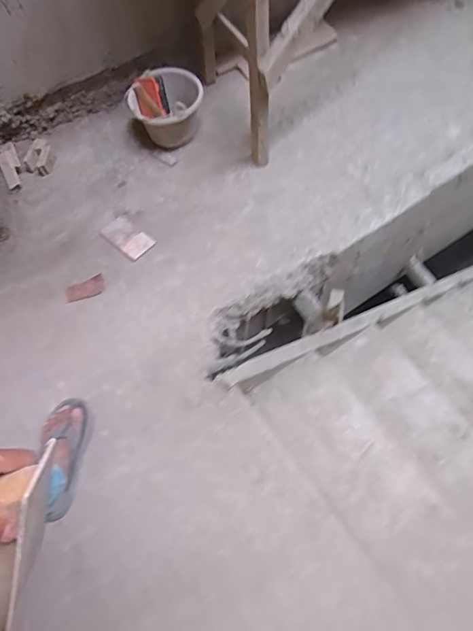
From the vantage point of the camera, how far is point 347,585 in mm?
973

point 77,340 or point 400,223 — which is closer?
point 77,340

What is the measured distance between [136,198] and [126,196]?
0.101 ft

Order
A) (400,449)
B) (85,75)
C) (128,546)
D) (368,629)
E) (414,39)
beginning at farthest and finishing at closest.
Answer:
(414,39), (85,75), (400,449), (128,546), (368,629)

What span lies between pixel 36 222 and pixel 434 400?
4.346 ft

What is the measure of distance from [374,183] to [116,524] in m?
1.204

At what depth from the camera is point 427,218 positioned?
1.545 m

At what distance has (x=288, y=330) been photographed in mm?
1600

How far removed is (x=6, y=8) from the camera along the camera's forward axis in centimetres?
123.4

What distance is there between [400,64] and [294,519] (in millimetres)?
1587

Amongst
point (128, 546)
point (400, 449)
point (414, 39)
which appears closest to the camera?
point (128, 546)

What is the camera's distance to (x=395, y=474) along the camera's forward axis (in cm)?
116.9

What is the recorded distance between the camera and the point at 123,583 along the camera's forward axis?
0.984 m

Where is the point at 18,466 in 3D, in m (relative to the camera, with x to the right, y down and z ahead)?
(-0.195, 0.135, 0.416)

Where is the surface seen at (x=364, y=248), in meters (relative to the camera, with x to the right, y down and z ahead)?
(0.403, -0.211, 1.462)

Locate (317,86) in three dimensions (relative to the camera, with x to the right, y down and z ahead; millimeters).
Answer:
(295, -838, 1703)

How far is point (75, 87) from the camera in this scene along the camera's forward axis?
1485 mm

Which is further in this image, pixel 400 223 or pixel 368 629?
pixel 400 223

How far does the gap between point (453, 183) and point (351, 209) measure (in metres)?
0.337

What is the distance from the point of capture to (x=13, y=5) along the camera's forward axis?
123.3 centimetres

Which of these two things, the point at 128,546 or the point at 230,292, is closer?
the point at 128,546

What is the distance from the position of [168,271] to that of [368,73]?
1066mm

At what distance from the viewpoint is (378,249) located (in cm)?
154.8
